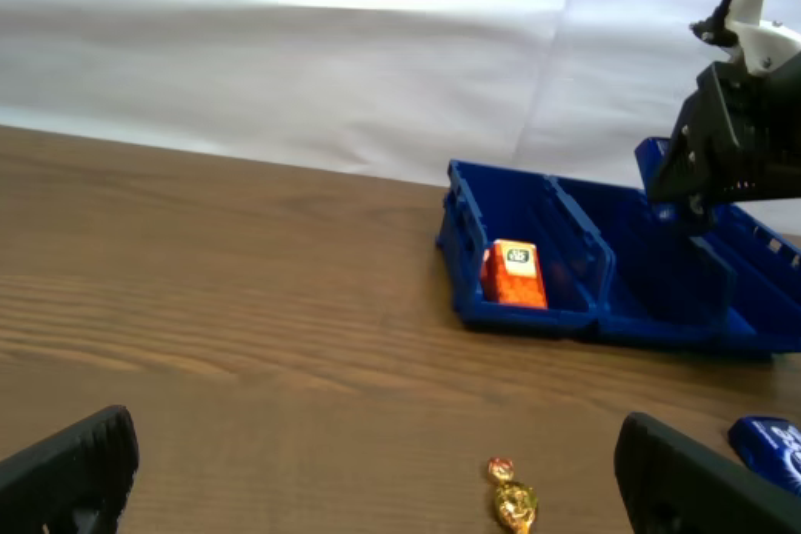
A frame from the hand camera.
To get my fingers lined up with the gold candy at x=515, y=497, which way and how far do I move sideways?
The horizontal offset in the image from the tool tip to the gold candy at x=515, y=497 is 0.072 m right.
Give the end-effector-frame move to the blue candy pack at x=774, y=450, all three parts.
I can touch the blue candy pack at x=774, y=450 with my fingertips by moving 0.239 m right, 0.165 m down and 0.162 m forward.
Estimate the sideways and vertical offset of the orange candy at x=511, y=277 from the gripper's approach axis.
To line the gripper up with the orange candy at x=511, y=277 in its own frame, it should move 0.096 m right and 0.114 m down.
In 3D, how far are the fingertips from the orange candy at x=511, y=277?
The gap between the jaw tips and the orange candy at x=511, y=277 is about 0.315 m.
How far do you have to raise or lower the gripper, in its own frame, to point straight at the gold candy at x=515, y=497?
The up/down offset of the gold candy at x=515, y=497 from the tool axis, in the tool frame, is 0.155 m down.
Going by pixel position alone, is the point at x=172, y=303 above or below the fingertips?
The point at x=172, y=303 appears above the fingertips in the photo.
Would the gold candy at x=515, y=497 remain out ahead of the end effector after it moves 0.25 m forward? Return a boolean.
false
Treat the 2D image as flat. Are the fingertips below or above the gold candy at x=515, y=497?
In the 2D image, the fingertips are above the gold candy at x=515, y=497.
